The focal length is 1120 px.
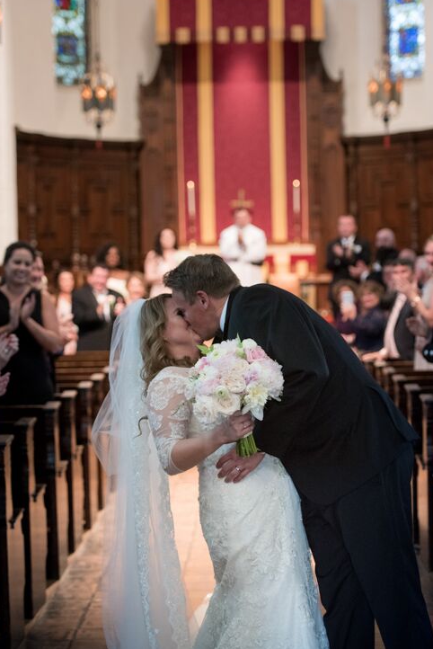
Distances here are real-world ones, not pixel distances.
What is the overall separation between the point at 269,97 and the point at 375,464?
14.7 m

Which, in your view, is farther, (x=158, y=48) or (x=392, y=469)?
(x=158, y=48)

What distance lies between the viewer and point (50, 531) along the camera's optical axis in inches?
237

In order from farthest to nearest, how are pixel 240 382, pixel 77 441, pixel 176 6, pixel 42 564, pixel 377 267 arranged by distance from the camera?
pixel 176 6
pixel 377 267
pixel 77 441
pixel 42 564
pixel 240 382

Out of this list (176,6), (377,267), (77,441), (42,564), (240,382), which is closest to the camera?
(240,382)

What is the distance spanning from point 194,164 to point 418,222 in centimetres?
367

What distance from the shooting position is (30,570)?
5370 millimetres

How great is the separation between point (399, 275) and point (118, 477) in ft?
16.1

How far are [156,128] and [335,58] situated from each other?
3.11 m

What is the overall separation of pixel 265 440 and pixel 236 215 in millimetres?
9984

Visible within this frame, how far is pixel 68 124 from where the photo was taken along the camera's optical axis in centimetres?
1789

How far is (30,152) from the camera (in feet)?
54.9

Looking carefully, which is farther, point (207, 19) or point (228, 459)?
point (207, 19)

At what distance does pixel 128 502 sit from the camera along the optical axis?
4281 mm

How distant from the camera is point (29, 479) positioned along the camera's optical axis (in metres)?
5.50

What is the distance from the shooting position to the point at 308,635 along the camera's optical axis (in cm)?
372

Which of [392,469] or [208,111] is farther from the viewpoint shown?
[208,111]

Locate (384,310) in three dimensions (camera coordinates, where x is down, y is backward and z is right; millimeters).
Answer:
(-137, -11045, 1660)

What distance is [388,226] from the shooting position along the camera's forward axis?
17.8 m

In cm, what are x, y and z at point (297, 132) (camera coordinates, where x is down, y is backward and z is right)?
(-307, -1788, 130)

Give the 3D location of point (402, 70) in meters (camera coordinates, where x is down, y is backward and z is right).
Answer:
(-4.12, -18.16, 3.01)

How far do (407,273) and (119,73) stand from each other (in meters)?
9.81

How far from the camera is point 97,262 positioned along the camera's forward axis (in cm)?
1204
